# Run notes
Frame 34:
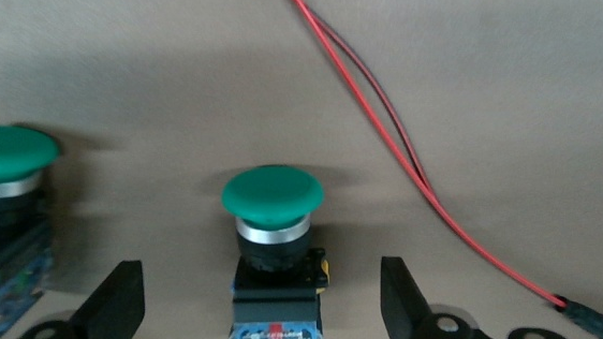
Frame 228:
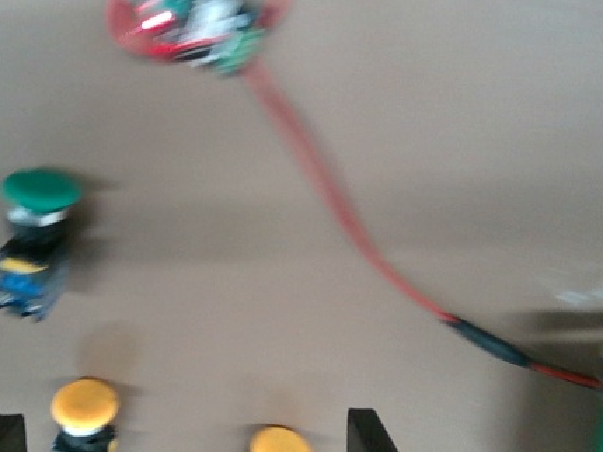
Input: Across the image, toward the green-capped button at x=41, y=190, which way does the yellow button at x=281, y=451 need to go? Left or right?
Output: left
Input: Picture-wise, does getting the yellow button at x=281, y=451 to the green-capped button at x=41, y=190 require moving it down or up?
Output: up
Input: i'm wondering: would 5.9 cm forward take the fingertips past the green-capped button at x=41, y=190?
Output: no
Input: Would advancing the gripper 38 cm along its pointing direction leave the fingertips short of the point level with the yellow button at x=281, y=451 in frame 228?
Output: no
